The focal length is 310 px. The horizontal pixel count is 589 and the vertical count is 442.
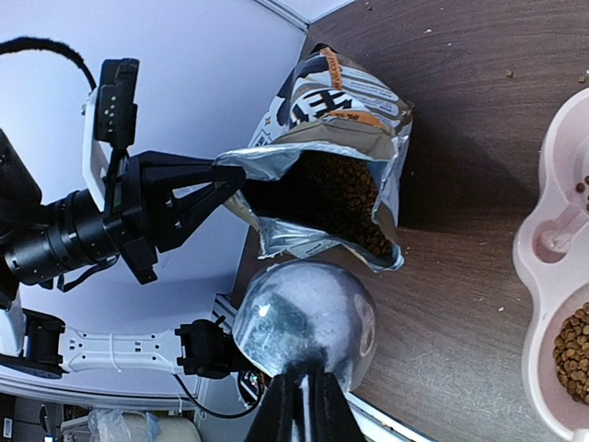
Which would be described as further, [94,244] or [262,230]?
[262,230]

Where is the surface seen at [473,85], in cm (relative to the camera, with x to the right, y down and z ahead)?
(21.5, -16.5, 31.9)

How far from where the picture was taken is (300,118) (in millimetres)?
274

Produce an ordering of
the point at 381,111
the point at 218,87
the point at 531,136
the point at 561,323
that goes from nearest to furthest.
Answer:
the point at 561,323 < the point at 531,136 < the point at 381,111 < the point at 218,87

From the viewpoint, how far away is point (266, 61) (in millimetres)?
694

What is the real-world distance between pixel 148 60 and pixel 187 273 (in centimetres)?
46.9

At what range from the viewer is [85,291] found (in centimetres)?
52.7

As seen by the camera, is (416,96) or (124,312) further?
(124,312)

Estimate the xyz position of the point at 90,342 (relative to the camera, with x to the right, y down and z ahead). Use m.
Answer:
(-0.302, 0.178, 0.359)

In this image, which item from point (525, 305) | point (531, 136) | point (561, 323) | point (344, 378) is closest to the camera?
point (344, 378)

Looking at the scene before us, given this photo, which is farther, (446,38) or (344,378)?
(446,38)

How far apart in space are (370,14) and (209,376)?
0.707 metres

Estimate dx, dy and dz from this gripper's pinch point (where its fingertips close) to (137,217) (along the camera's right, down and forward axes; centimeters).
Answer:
(-10.0, -5.5, 8.1)

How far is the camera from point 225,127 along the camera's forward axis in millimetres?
662

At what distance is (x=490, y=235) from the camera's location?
273 mm

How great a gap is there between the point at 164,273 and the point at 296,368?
61.4 cm

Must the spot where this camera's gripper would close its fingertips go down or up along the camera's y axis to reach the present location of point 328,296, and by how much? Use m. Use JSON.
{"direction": "up", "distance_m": 0.029}

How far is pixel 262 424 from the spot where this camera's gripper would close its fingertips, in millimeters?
32

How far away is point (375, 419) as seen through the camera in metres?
0.314

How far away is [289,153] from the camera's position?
0.763ft

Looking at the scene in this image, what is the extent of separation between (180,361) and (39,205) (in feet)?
1.028

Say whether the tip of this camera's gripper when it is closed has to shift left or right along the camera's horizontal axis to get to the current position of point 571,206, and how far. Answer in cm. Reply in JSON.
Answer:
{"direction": "right", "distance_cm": 21.1}

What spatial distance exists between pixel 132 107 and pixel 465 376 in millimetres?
360

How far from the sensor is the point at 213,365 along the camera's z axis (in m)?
0.419

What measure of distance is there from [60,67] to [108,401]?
706 millimetres

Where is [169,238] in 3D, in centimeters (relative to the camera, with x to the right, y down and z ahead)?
(-9.7, 1.5, 22.2)

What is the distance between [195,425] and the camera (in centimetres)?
64.2
